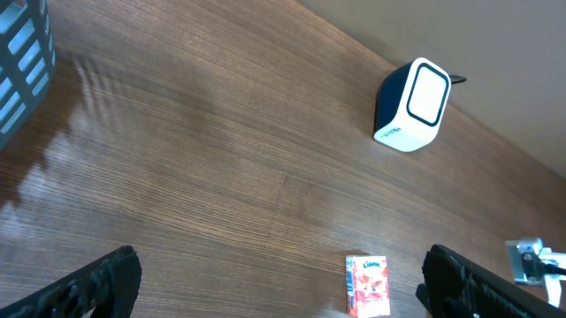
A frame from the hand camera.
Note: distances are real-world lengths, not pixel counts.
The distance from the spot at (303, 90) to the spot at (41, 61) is 12 inches.
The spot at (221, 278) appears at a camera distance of 12 inches.
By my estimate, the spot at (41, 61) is 9 inches from the camera.
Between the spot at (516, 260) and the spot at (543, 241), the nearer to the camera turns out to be the spot at (516, 260).
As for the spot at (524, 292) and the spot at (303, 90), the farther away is the spot at (303, 90).
